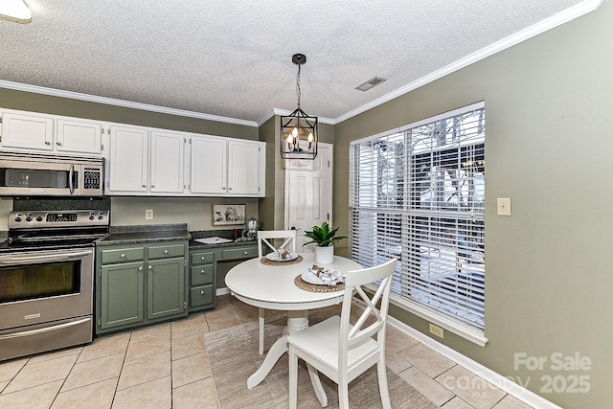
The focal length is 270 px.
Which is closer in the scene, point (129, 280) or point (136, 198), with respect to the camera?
point (129, 280)

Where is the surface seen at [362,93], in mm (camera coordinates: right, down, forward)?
(617, -1223, 2920)

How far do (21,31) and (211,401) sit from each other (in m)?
2.92

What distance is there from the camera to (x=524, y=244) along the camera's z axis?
6.07ft

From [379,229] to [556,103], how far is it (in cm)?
184

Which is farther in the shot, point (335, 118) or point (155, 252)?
point (335, 118)

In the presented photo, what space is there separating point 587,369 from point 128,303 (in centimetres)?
364

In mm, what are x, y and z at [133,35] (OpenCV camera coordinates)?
(-1261, -1230, 1936)

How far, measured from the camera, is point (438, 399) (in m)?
1.82

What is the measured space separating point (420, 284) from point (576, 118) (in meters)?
1.73

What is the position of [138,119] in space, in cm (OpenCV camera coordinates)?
(-208, -106, 329)

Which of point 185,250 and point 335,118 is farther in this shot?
point 335,118

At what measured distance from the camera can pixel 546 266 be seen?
68.8 inches

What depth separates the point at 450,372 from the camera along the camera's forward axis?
2.12 metres

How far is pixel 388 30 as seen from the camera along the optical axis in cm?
184

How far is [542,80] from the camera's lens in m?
1.77

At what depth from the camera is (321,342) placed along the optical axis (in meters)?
1.64

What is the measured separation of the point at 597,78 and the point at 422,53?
1.07 metres

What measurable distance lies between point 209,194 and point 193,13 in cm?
211

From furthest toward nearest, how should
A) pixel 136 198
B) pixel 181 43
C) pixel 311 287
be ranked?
pixel 136 198
pixel 181 43
pixel 311 287

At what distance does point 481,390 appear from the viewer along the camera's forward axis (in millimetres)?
1920

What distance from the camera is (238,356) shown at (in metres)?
2.31

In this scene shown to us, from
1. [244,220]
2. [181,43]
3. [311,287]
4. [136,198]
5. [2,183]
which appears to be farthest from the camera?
[244,220]
